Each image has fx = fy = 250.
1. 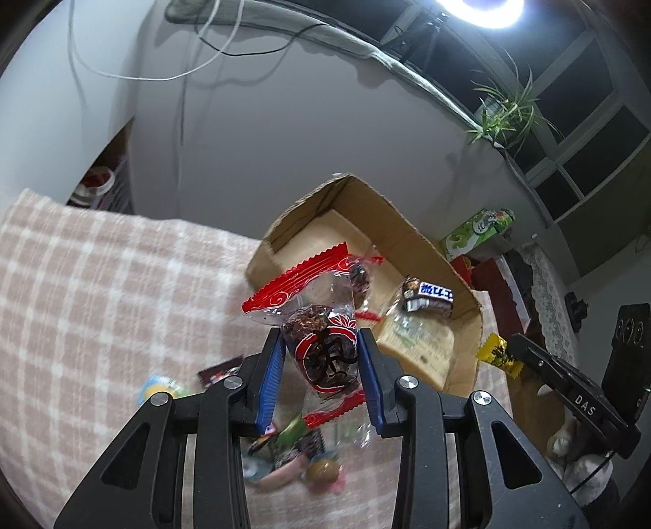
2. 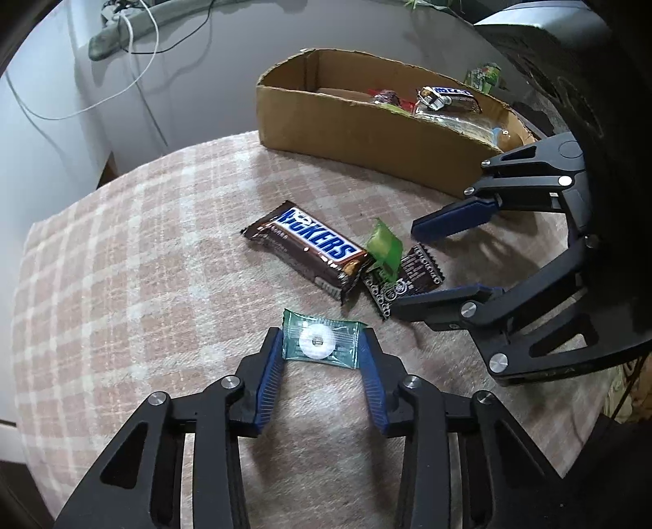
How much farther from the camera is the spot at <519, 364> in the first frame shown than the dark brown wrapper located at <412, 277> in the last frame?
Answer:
2.9 cm.
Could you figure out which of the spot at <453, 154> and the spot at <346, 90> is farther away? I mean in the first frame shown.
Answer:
The spot at <453, 154>.
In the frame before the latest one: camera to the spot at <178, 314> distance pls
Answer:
18.2 cm.
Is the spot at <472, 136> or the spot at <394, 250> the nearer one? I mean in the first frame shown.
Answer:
The spot at <394, 250>.
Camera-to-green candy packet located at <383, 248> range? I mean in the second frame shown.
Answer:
13.2 cm.
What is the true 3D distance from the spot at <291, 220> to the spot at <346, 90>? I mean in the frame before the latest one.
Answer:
40.4 cm.
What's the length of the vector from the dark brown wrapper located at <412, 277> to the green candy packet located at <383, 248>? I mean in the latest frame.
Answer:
2.5 cm.
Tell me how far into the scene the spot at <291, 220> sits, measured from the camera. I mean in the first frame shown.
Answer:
23.2 cm.
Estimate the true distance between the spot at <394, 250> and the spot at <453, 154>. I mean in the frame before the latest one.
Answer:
47.9 cm.
